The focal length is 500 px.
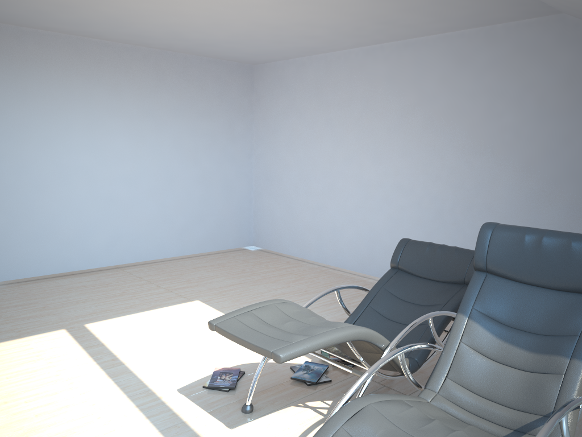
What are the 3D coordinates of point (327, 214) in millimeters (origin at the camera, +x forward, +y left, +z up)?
(7028, -511, 52)

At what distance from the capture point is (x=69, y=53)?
19.9ft

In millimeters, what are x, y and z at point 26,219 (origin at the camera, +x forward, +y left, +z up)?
(5959, 3128, -10)

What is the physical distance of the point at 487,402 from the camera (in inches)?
97.0

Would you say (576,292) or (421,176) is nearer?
(576,292)

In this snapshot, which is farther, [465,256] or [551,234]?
[465,256]

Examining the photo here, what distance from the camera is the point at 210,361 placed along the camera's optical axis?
12.8ft

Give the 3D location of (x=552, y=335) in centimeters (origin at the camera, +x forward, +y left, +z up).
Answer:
(246, -128, -57)

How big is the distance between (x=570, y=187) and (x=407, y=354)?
8.76ft

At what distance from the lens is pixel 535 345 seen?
8.11 feet

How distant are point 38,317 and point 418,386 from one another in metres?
3.74

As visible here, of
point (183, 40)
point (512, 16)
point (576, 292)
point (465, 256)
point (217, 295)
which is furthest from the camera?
point (183, 40)

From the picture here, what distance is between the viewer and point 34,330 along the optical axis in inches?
176

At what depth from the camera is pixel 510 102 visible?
505 centimetres

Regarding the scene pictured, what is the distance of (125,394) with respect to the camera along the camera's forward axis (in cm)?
335

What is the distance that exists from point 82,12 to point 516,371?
4.95 metres

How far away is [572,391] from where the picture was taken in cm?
224

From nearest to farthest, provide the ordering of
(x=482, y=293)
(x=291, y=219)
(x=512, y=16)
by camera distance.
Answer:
1. (x=482, y=293)
2. (x=512, y=16)
3. (x=291, y=219)

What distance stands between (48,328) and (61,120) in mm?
2751

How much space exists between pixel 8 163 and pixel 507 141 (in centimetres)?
546

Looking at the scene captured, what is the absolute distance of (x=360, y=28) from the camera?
5406 mm

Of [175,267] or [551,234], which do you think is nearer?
[551,234]

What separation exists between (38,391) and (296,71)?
5380 millimetres
